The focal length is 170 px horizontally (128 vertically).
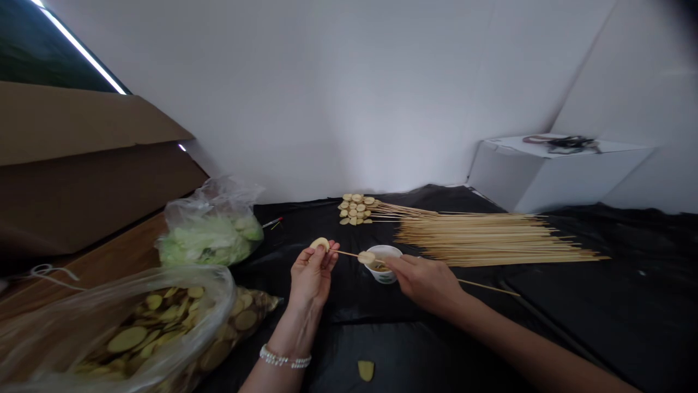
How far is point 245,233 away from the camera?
1.549ft

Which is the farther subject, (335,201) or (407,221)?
(335,201)

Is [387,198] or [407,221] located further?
[387,198]

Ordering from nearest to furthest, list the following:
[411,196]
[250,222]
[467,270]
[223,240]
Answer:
[467,270]
[223,240]
[250,222]
[411,196]

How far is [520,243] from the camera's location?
380 mm

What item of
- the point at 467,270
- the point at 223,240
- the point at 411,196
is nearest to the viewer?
the point at 467,270

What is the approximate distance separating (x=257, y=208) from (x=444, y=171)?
2.616 ft

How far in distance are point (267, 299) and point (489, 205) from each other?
669 mm

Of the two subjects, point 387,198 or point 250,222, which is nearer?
point 250,222

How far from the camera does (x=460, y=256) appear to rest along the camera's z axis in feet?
1.240

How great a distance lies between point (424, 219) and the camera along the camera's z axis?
0.496 m

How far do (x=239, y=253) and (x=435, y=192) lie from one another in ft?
2.200

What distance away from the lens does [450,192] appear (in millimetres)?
639

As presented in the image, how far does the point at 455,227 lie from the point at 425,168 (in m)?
0.332

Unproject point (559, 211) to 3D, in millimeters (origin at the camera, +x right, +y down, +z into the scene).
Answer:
(514, 42, 426)

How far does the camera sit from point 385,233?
1.577ft

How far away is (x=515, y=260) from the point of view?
0.349m

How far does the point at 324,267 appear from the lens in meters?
0.326

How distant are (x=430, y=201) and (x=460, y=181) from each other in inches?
7.63

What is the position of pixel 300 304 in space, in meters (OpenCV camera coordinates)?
(-0.079, 0.200, 0.244)

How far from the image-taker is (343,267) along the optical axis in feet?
1.290

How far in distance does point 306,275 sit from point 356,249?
17.8 centimetres

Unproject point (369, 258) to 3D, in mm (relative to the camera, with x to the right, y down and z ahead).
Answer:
(25, 138, 299)
